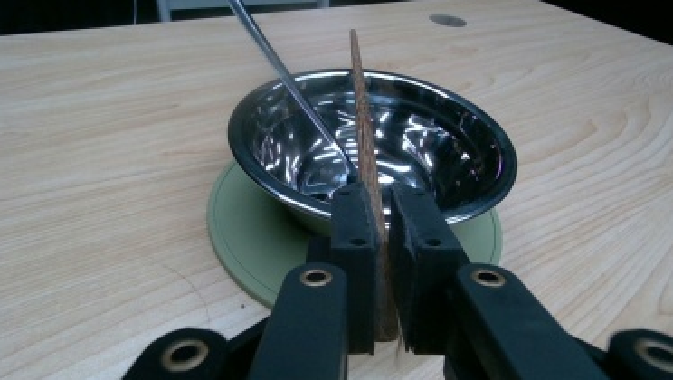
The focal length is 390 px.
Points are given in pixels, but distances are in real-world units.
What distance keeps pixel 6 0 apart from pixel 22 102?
1626 millimetres

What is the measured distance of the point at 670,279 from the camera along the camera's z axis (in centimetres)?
20.3

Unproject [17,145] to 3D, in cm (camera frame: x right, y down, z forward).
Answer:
(-19.1, -2.6, 23.4)

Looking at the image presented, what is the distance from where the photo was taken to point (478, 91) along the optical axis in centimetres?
35.8

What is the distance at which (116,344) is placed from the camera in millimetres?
150

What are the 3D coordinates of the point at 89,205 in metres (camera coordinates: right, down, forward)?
(-0.129, 0.008, 0.204)

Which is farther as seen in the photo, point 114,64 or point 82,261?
point 114,64

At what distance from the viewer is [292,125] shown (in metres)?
0.217

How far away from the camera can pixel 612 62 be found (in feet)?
1.485

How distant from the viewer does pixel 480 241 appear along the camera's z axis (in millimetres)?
205

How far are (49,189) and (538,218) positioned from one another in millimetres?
274

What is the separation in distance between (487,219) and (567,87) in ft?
0.814

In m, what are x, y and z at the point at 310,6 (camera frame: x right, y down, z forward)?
(-0.122, -0.852, 1.829)

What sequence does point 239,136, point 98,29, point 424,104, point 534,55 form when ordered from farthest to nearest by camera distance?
point 534,55
point 98,29
point 424,104
point 239,136

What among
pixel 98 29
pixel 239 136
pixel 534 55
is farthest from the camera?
pixel 534 55

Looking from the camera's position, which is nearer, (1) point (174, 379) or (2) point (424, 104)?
(1) point (174, 379)

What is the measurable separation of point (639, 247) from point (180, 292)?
0.806 ft

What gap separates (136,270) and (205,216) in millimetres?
43

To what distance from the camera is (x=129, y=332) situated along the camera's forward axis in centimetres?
15.4

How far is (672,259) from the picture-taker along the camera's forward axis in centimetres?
21.5

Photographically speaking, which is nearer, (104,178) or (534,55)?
(104,178)

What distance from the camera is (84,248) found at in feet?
0.600

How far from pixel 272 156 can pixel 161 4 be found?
62.80 inches
